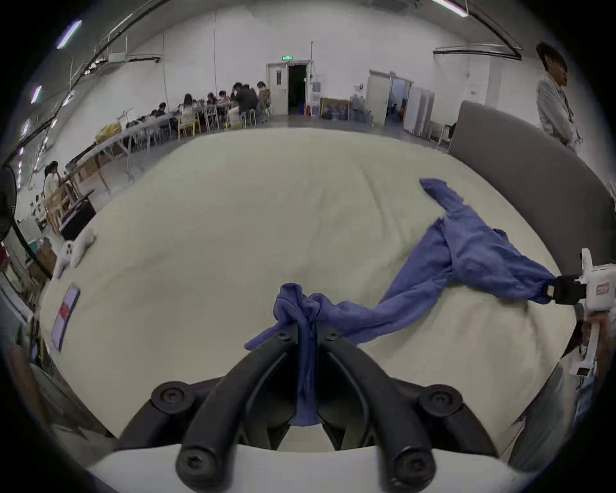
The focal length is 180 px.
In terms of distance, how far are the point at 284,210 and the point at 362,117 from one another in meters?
6.45

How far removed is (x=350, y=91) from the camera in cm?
480.2

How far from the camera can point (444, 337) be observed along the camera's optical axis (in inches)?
7.19

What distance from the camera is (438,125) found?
4.51m

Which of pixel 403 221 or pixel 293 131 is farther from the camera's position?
pixel 293 131

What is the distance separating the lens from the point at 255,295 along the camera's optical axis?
9.03 inches

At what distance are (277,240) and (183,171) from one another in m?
0.56

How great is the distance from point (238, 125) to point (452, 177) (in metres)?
4.78

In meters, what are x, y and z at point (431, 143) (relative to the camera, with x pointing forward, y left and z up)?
(4.392, -3.974, 3.341)

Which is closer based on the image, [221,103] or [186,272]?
[186,272]

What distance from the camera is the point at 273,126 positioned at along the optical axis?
13.104 ft

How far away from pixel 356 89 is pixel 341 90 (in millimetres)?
581

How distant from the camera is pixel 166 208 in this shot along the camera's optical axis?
1.230 feet

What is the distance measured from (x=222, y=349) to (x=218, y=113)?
5702 mm

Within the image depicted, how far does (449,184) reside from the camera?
554 millimetres

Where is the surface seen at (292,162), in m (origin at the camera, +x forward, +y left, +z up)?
(0.560, 0.051, 0.281)

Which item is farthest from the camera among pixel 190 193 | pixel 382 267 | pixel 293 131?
pixel 293 131

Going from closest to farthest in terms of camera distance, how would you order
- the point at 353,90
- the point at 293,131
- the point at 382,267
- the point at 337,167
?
the point at 382,267, the point at 337,167, the point at 293,131, the point at 353,90

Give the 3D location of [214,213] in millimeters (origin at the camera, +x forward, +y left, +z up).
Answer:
(353, 201, 72)

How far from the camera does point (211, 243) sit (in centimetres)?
29.3

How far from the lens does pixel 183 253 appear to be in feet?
0.90

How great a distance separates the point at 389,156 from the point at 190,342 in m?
0.90

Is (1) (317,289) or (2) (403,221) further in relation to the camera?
(2) (403,221)
